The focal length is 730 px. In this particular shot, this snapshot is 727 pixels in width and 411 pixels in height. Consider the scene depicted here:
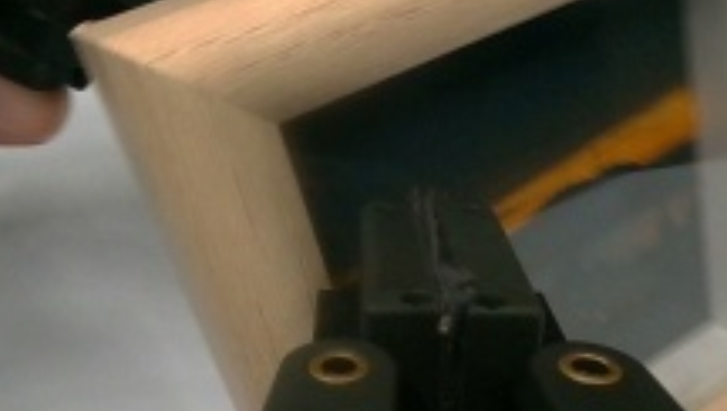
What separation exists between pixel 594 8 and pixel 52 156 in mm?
208

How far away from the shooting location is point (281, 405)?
65 mm

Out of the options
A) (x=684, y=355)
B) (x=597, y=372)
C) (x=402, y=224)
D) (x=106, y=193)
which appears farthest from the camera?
(x=106, y=193)

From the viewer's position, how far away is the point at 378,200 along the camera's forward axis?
0.323 feet

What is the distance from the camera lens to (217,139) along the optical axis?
0.088m

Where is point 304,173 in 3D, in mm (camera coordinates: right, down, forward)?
(-8, -4, 95)

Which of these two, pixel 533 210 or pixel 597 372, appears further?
pixel 533 210

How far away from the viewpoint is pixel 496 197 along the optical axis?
4.62 inches

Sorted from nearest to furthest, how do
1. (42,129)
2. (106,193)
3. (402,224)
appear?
(402,224) < (42,129) < (106,193)

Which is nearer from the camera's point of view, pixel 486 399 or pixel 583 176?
pixel 486 399

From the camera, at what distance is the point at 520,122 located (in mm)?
112

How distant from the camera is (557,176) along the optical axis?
12.4 centimetres

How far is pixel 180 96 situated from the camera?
3.54 inches

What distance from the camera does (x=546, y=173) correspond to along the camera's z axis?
4.81 inches

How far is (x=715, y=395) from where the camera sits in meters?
0.163

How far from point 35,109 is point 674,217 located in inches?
4.75

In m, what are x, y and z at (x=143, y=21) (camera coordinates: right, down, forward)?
(-0.028, -0.023, 0.093)

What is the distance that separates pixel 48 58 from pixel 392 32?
54mm

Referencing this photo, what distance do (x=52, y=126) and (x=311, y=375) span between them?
7.7 cm

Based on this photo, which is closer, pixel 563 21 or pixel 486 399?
pixel 486 399

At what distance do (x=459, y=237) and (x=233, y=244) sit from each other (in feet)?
0.089

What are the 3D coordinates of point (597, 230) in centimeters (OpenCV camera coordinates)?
(4.3, 0.5, 13.7)

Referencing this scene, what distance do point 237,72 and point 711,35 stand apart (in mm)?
100
